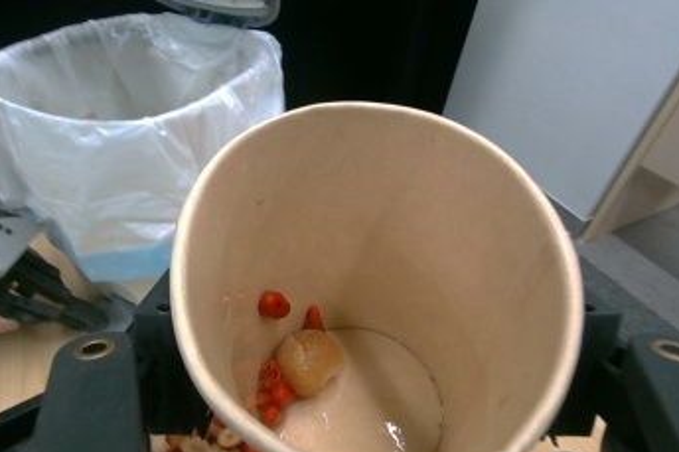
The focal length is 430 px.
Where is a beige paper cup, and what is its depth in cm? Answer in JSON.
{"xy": [362, 210], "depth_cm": 12.0}
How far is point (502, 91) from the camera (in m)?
1.595
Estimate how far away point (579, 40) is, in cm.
129.7
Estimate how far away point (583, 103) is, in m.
1.349
